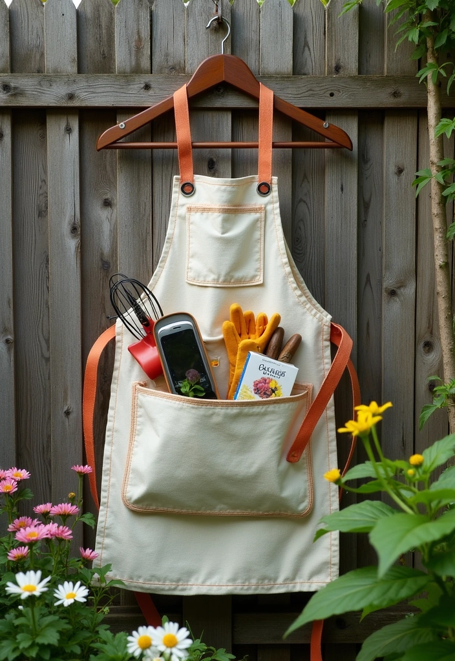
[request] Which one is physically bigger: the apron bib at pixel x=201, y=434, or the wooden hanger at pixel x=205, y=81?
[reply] The apron bib.
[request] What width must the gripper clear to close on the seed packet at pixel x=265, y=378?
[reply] About 0.3ft.
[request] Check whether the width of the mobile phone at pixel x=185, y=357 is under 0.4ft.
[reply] Yes.
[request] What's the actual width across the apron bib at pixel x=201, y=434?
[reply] About 1.2ft.
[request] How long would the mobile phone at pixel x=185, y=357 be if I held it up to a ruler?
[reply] About 0.5ft.
